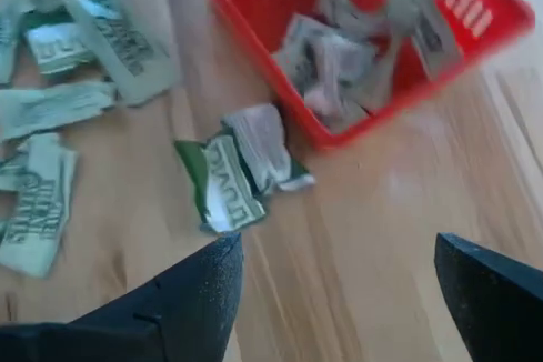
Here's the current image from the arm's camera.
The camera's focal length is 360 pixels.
### Must the jaws be moved left so they line up with the packet at (53, 37)? Return JSON.
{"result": true}

### How far sideways must you move the gripper to be aligned with the red basket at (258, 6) in m? Return JSON. Use signs: + is right.
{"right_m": -0.042}

### How far is the packet at (53, 37) from the tool's pointing line, up or down, in the wrist camera image in m? Return JSON. Use signs: + is up.
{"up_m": 0.062}

### Would moving the gripper 0.2 m in its pointing direction leave it still before the red basket? Return JSON.
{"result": false}

### How much further along its pointing direction must the tool tip go to reach the level of the packet at (53, 37) in m? Return JSON.
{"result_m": 0.112}

### The red basket: how far above or below the gripper axis, as the wrist camera sees it in m? Return JSON. Positive means up.
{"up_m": 0.080}

